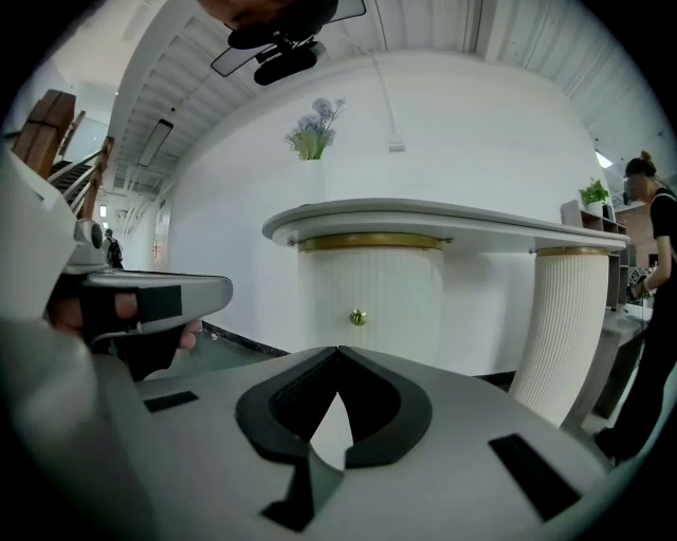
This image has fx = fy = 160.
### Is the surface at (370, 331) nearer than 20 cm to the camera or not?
no

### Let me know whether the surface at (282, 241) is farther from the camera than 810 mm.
no

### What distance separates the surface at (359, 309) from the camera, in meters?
0.26 m

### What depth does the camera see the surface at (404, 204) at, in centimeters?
18 cm

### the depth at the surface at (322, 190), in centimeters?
36 cm

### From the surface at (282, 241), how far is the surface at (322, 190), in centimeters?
15 cm

